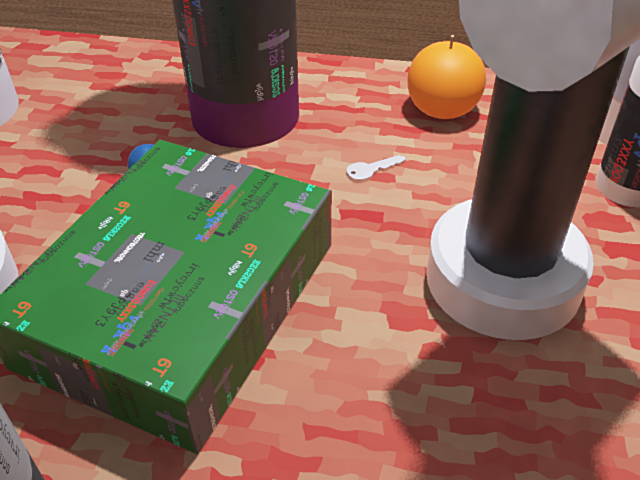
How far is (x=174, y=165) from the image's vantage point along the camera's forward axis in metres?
0.455

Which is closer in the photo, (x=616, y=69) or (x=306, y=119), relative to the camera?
(x=616, y=69)

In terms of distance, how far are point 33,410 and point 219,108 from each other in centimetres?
25.0

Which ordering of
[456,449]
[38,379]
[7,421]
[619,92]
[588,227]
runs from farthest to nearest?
[619,92], [588,227], [38,379], [456,449], [7,421]

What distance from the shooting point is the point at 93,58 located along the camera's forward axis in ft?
2.118

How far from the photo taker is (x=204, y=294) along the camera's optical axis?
377mm

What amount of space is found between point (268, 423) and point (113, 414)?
3.26 inches

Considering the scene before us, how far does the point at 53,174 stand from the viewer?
0.527 metres

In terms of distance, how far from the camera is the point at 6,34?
2.224 feet

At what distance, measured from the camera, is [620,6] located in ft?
0.876

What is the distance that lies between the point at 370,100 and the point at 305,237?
21.6cm

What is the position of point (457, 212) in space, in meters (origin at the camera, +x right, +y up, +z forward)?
(0.086, 0.017, 0.443)

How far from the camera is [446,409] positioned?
383 millimetres

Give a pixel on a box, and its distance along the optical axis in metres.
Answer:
(167, 290), 0.379 metres

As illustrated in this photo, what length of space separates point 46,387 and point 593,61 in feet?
1.059

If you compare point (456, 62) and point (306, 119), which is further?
point (306, 119)

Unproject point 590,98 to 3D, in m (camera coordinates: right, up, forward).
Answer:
(0.122, 0.064, 0.320)

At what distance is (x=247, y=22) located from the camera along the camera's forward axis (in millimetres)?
477
